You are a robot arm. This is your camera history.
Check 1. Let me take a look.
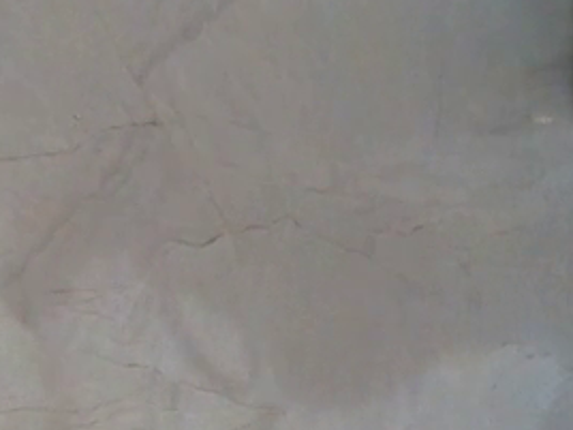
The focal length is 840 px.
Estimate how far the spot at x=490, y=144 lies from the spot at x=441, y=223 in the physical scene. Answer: 6.2 centimeters
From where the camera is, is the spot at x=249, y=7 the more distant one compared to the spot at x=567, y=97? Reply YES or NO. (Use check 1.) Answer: NO
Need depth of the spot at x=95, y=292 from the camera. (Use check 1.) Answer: 29.8 centimeters
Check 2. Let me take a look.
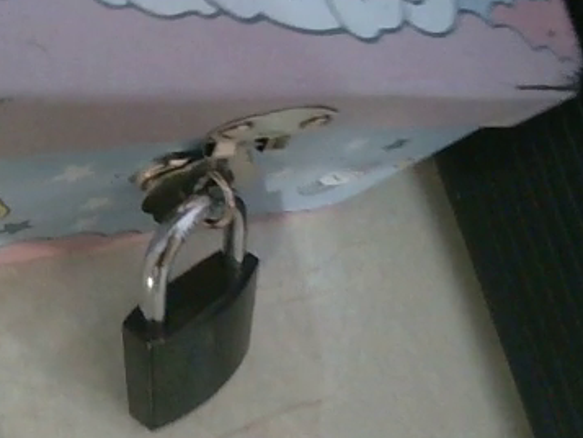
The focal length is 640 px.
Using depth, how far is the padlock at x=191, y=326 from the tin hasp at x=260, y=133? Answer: 4.1 centimeters
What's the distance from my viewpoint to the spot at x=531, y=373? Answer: 19.8 centimeters
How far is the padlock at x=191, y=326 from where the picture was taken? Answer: 11.9 centimeters
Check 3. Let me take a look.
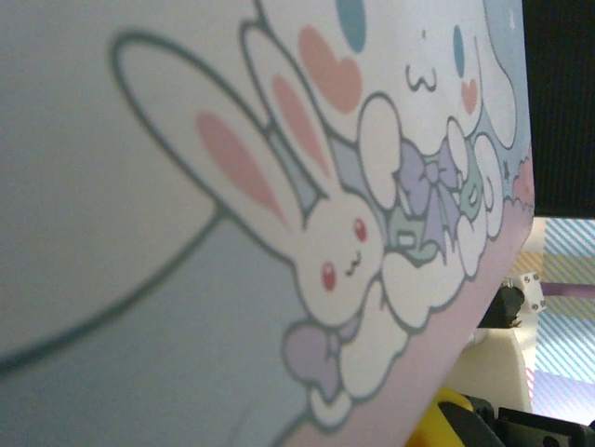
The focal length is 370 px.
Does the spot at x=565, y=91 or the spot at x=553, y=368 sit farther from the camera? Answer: the spot at x=553, y=368
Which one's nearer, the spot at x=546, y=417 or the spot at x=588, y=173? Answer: the spot at x=546, y=417
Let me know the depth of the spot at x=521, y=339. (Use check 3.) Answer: 55.6 centimeters
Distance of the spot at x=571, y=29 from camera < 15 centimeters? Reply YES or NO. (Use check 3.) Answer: NO
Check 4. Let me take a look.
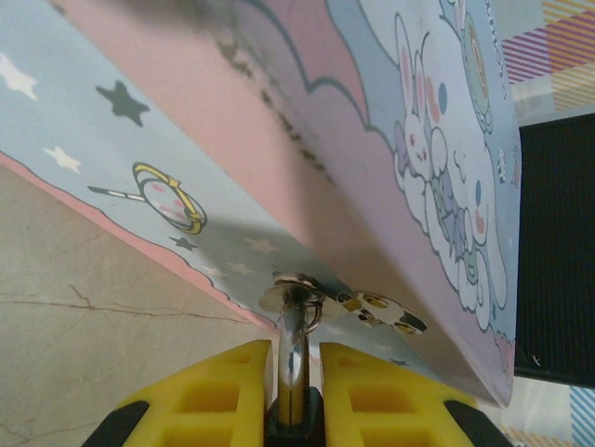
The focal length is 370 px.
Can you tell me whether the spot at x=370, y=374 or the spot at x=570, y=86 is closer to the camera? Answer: the spot at x=370, y=374
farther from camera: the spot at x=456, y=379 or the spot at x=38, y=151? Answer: the spot at x=456, y=379
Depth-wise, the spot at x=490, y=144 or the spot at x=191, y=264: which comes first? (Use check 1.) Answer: the spot at x=191, y=264
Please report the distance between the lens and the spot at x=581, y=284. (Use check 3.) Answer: 51.3 centimeters
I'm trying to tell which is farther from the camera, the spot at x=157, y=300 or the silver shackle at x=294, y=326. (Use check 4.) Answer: the spot at x=157, y=300
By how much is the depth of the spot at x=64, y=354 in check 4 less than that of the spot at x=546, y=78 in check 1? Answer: 44.8 centimeters
